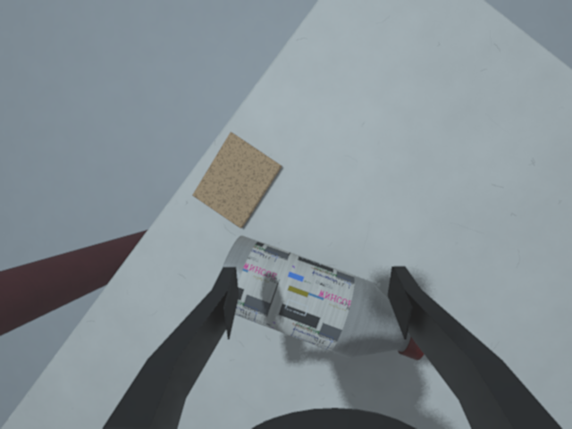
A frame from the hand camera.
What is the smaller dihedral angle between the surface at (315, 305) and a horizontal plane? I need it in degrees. 16 degrees
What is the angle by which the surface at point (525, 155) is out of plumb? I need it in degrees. 90 degrees
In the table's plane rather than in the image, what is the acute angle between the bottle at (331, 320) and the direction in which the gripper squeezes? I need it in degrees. 19 degrees
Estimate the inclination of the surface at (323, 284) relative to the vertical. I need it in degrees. 42 degrees
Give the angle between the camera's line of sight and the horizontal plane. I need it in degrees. 81 degrees
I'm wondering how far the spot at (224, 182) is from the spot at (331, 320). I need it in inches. 5.7 in
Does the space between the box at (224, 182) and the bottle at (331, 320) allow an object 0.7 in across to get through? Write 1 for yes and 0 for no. 0
